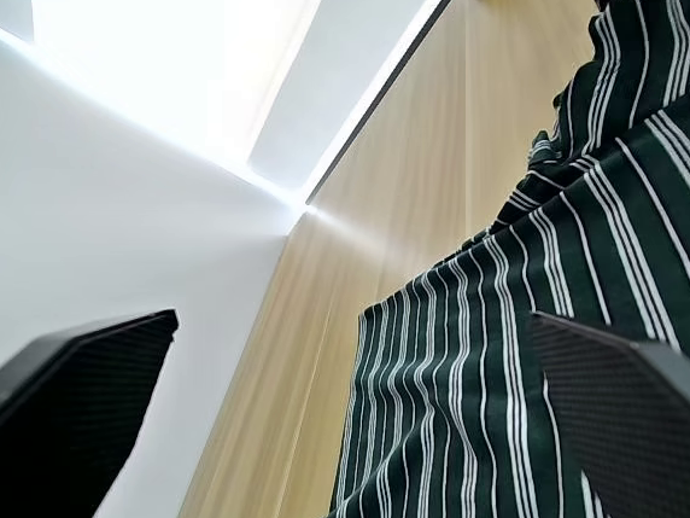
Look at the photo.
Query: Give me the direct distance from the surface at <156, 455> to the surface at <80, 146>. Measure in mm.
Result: Approximately 660 mm
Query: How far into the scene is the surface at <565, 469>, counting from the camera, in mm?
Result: Approximately 155 mm
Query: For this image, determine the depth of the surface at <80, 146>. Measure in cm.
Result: Approximately 80.4 cm
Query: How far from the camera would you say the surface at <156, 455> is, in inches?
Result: Approximately 25.5 in
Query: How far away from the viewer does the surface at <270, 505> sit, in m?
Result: Approximately 0.377 m
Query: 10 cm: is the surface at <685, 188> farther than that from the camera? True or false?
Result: True
